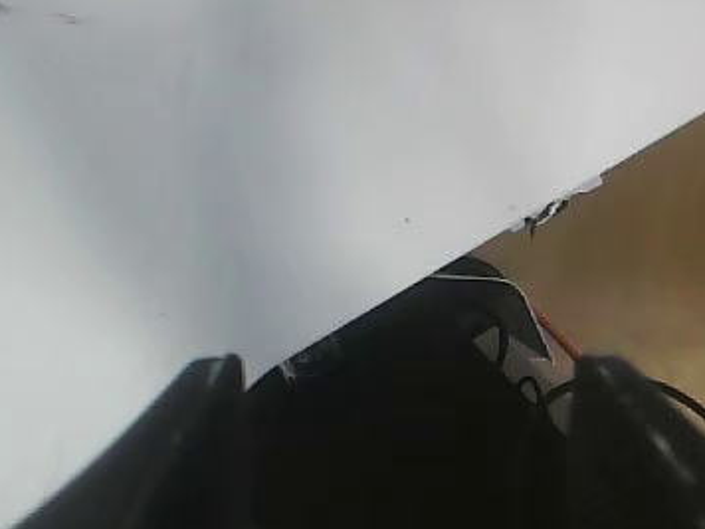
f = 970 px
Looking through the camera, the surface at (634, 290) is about 129 cm away.
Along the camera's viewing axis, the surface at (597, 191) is 124 cm out.
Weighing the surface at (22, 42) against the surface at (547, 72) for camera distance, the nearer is the surface at (22, 42).
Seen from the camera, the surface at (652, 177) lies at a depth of 127 cm.
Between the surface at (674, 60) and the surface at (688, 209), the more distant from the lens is the surface at (688, 209).
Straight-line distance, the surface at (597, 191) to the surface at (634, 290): 15 cm.
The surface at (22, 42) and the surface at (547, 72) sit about 19 cm from each other.
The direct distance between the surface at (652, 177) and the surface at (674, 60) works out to 91 cm.
